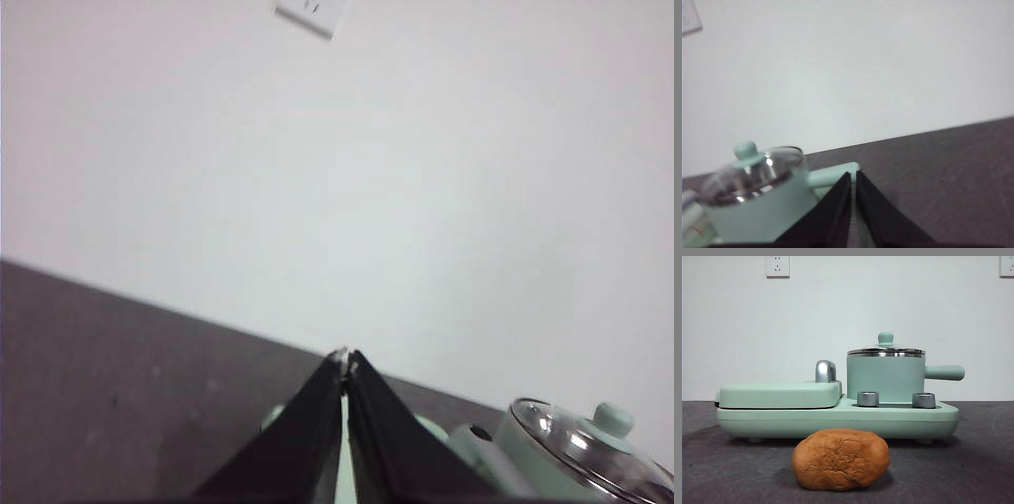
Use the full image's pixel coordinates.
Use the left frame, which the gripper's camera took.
The lid at (585, 437) is at a depth of 0.43 m.
Between the spot at pixel (658, 212) and the spot at pixel (268, 462), the more distant from the lens is the spot at pixel (658, 212).
The range from the camera to the spot at pixel (497, 350) is 0.89 m.
The estimated depth of the spot at pixel (477, 442) from the camera is 0.39 m.
The nearer to the camera, of the spot at pixel (455, 469) and the spot at pixel (316, 284), is the spot at pixel (455, 469).
From where the picture was taken, the spot at pixel (197, 45) is about 0.66 m away.
The actual distance between the spot at pixel (268, 462) and the lid at (585, 437) is close to 0.44 m.
